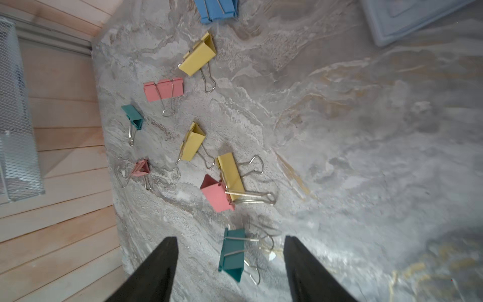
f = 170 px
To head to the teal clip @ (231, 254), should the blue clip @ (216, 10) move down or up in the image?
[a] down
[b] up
a
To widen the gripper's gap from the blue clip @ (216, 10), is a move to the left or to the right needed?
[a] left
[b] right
b
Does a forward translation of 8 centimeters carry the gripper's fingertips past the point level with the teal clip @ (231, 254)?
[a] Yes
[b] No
a
